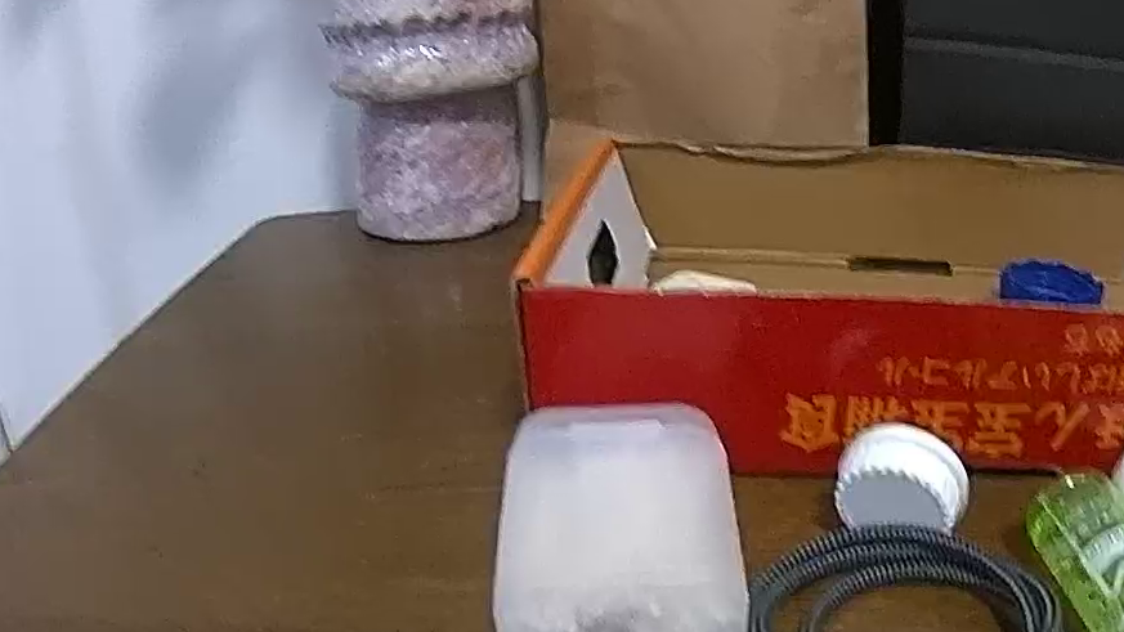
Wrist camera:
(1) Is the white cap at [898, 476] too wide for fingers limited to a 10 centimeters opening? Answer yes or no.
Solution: No.
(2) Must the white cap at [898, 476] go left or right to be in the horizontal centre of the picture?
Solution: left
